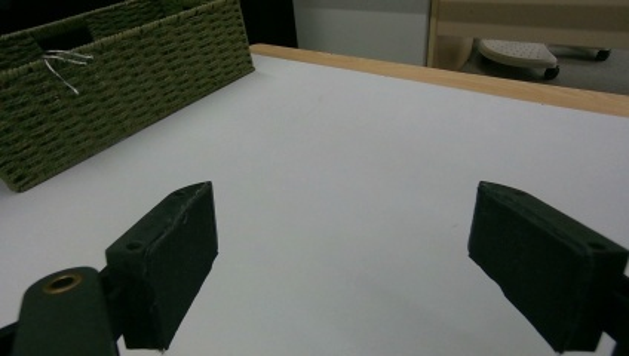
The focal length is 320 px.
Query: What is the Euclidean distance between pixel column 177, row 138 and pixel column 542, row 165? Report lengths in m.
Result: 0.403 metres
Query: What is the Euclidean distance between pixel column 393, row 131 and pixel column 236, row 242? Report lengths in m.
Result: 0.207 metres
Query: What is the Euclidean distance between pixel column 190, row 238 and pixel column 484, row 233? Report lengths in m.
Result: 0.084 metres
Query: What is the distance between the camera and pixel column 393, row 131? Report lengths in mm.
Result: 358 millimetres
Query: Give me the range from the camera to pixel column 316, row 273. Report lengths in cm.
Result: 23.2 centimetres
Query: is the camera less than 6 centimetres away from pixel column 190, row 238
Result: No
